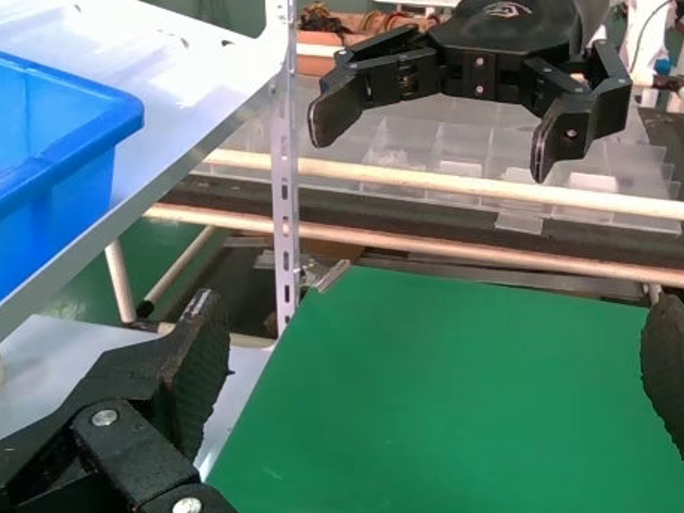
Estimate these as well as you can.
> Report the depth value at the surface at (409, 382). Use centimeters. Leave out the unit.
65.6
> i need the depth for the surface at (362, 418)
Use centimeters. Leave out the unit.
61.8
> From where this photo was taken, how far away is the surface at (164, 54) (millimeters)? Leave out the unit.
631
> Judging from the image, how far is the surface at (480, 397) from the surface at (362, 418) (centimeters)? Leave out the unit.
12.2
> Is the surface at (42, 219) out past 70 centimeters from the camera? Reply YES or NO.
NO
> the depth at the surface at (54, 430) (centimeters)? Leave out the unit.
11.0
